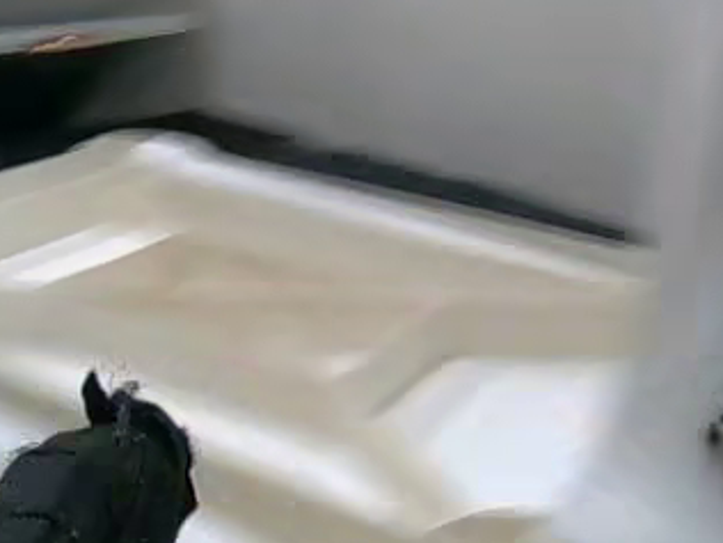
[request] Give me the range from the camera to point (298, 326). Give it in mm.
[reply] Approximately 415 mm.
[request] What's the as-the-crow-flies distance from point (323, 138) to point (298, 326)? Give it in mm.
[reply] Estimated: 404 mm.
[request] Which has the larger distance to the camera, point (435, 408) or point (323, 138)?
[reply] Point (323, 138) is more distant.
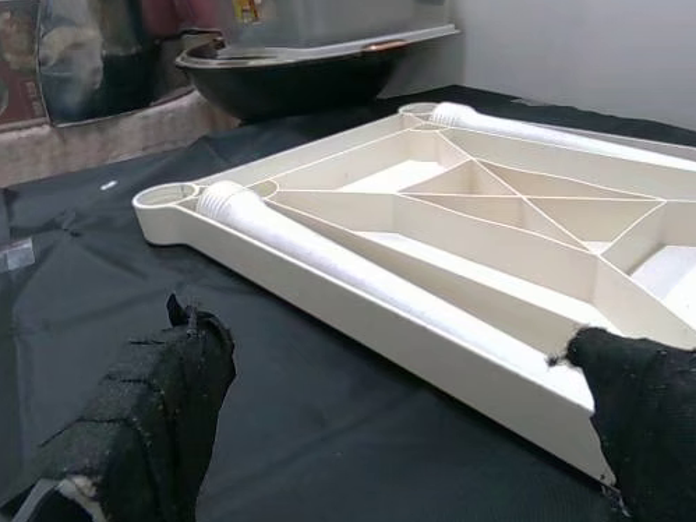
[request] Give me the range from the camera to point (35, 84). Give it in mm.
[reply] Approximately 843 mm.
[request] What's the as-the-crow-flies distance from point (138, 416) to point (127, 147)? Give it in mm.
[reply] Estimated: 918 mm.
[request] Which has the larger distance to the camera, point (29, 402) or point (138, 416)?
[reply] Point (29, 402) is more distant.
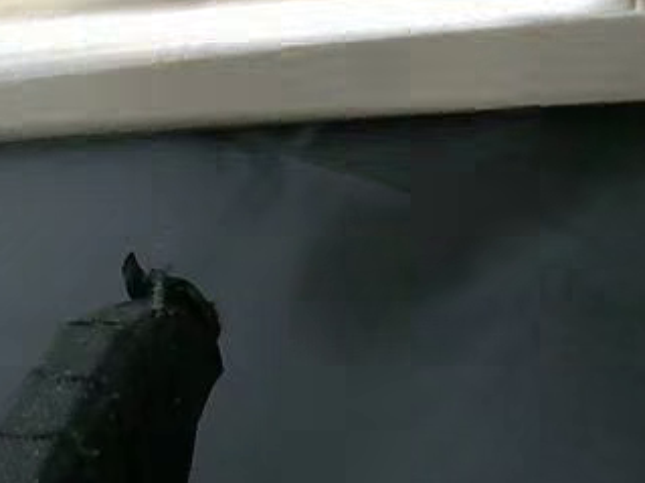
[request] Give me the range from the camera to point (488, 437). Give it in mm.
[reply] Approximately 178 mm.
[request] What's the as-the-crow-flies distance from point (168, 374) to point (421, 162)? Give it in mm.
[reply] Estimated: 168 mm.
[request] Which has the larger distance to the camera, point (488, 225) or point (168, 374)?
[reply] Point (488, 225) is more distant.
